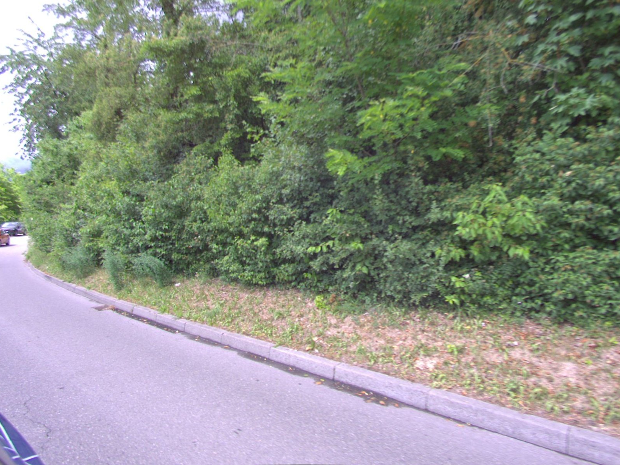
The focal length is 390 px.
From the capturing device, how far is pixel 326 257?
211 inches

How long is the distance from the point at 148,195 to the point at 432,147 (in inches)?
217

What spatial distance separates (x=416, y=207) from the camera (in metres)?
4.55

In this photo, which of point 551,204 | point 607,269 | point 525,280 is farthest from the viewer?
point 525,280

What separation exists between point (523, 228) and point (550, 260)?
0.42 m

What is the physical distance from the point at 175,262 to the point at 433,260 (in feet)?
18.8

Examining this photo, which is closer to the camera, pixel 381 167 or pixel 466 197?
pixel 466 197

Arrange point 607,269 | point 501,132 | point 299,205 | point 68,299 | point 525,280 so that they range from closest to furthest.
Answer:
1. point 607,269
2. point 525,280
3. point 501,132
4. point 299,205
5. point 68,299

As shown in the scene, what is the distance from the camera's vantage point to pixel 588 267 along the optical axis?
3.59 metres

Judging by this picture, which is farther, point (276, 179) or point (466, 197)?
point (276, 179)

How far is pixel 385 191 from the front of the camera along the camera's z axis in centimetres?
431

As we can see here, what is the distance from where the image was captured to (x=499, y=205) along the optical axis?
4043 millimetres

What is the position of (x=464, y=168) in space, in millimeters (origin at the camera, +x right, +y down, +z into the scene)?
(2004, -813, 5056)

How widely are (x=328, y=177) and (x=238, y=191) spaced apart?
1759 mm

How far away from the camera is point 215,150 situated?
26.2ft

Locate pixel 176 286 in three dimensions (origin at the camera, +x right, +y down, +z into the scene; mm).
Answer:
(-2763, 1078, 7968)

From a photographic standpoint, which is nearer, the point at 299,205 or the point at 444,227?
the point at 444,227

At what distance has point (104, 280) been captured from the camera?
981 cm

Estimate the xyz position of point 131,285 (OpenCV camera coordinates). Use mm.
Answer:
(-4021, 1170, 8684)

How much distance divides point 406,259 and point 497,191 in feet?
3.94

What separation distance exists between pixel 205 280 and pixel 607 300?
6159mm

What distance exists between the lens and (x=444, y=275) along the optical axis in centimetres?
431

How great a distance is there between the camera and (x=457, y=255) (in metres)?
4.13
